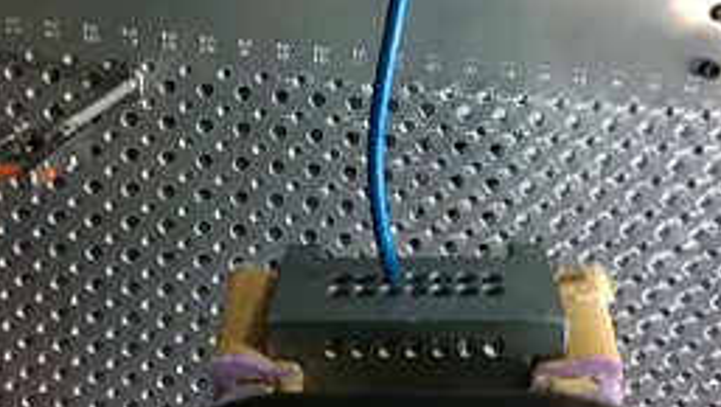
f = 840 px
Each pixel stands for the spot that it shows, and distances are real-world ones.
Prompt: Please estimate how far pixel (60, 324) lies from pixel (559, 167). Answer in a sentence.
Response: Measured point to point, pixel (60, 324) and pixel (559, 167) are 301mm apart.

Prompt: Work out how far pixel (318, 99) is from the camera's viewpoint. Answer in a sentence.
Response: The estimated depth of pixel (318, 99) from the camera is 458mm.

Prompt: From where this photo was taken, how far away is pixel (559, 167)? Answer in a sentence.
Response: In this image, the depth of pixel (559, 167) is roughly 463mm.

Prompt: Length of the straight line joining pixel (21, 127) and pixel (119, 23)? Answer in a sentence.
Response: The distance of pixel (21, 127) from pixel (119, 23) is about 81mm.

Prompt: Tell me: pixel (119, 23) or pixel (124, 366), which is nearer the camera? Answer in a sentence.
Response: Of pixel (119, 23) and pixel (124, 366), the one in front from the camera's view is pixel (119, 23).

